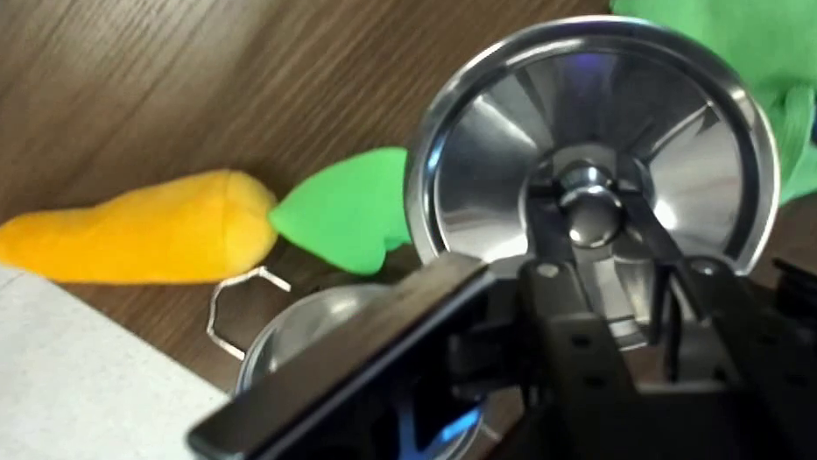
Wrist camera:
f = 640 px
Question: Poking the plush carrot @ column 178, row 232 so it moves toward the image's vertical centre line: left or right side?
Answer: Left

Question: To get the plush carrot centred in the shot as soon as possible, should the camera turn left or right?
Answer: Left

